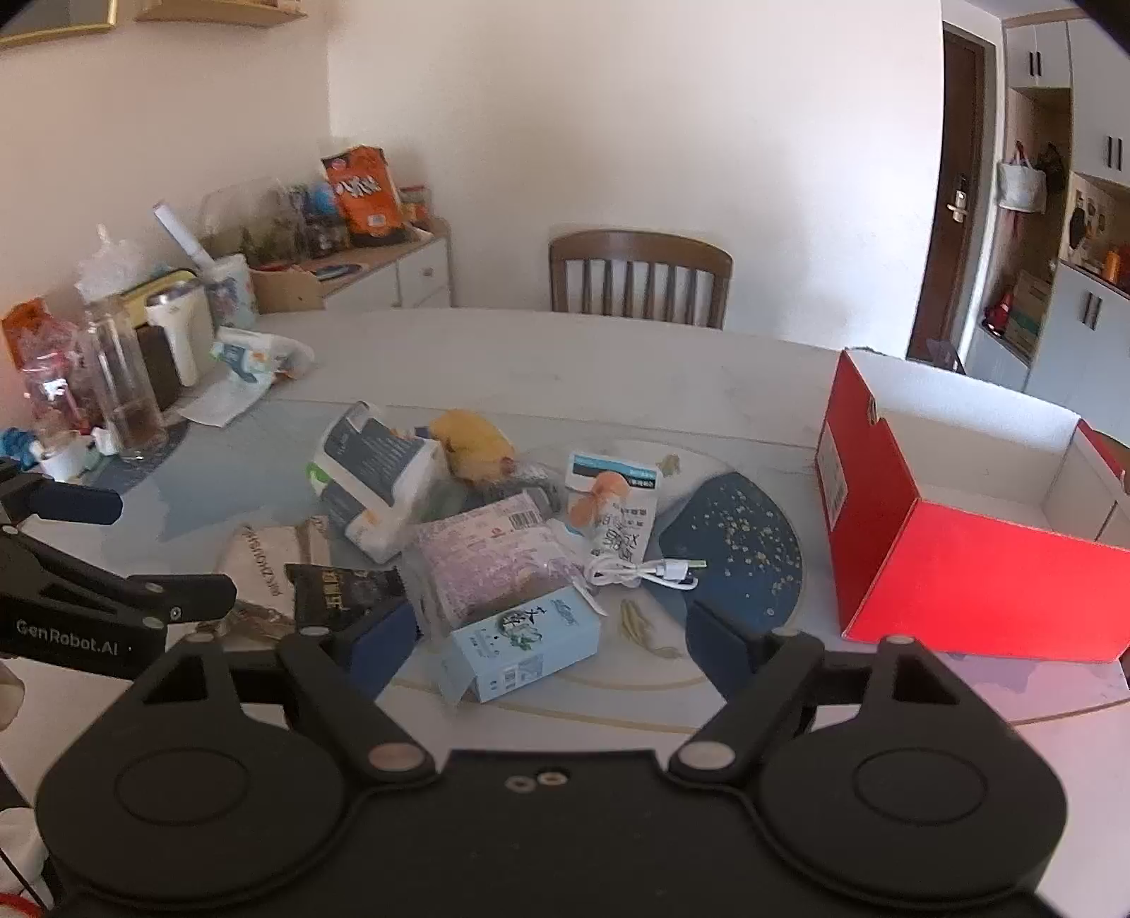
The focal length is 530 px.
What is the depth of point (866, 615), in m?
0.258
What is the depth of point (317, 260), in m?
1.072
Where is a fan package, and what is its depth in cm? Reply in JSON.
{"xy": [614, 508], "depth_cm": 35.3}
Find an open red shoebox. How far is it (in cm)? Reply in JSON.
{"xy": [974, 523], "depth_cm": 20.0}
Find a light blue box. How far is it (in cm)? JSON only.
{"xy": [515, 645], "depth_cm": 24.6}
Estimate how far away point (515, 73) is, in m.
0.995
